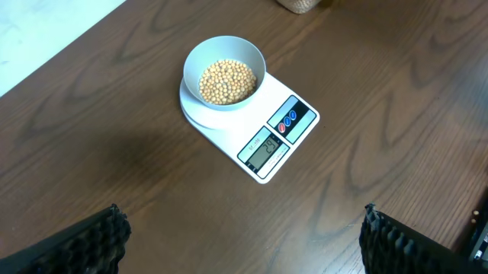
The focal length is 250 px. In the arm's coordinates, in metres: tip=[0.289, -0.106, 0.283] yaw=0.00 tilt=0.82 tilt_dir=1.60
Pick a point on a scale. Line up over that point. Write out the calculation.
Scale: pixel (258, 132)
Spot straight below the gripper: (249, 229)
Offset right in the image ≈ 0.013 m
Offset up in the image ≈ 0.145 m
Image right, in the arm's axes = (cos(yaw), sin(yaw)) = (cos(0.00), sin(0.00)) = (1.000, 0.000)
Image up, in the arm's axes = (-sin(yaw), cos(yaw)) = (0.000, 1.000)
Move = offset right · image right + offset up · image up = 0.013 · (1.000, 0.000) + 0.145 · (0.000, 1.000) = (0.013, 0.145) m
New position = tip + move = (0.289, -0.106) + (0.013, 0.145) = (0.302, 0.039) m
Length of the move = √(0.013² + 0.145²) = 0.146 m
Lined up already (within 0.02 m)? 0.146 ≥ 0.02, so no
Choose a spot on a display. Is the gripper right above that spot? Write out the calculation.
Display: pixel (258, 159)
Spot straight below the gripper: (249, 229)
Offset right in the image ≈ 0.013 m
Offset up in the image ≈ 0.102 m
Image right, in the arm's axes = (cos(yaw), sin(yaw)) = (cos(0.00), sin(0.00)) = (1.000, 0.000)
Image up, in the arm's axes = (-sin(yaw), cos(yaw)) = (0.000, 1.000)
Move = offset right · image right + offset up · image up = 0.013 · (1.000, 0.000) + 0.102 · (0.000, 1.000) = (0.013, 0.102) m
New position = tip + move = (0.289, -0.106) + (0.013, 0.102) = (0.302, -0.004) m
Length of the move = √(0.013² + 0.102²) = 0.103 m
Lined up (within 0.02 m)? 0.103 ≥ 0.02, so no
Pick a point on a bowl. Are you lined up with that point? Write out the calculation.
Bowl: pixel (221, 48)
Spot straight below the gripper: (249, 229)
Offset right in the image ≈ -0.046 m
Offset up in the image ≈ 0.271 m
Image right, in the arm's axes = (cos(yaw), sin(yaw)) = (cos(0.00), sin(0.00)) = (1.000, 0.000)
Image up, in the arm's axes = (-sin(yaw), cos(yaw)) = (0.000, 1.000)
Move = offset right · image right + offset up · image up = -0.046 · (1.000, 0.000) + 0.271 · (0.000, 1.000) = (-0.046, 0.271) m
New position = tip + move = (0.289, -0.106) + (-0.046, 0.271) = (0.243, 0.165) m
Length of the move = √((-0.046)² + 0.271²) = 0.275 m
Lined up (within 0.02 m)? 0.275 ≥ 0.02, so no
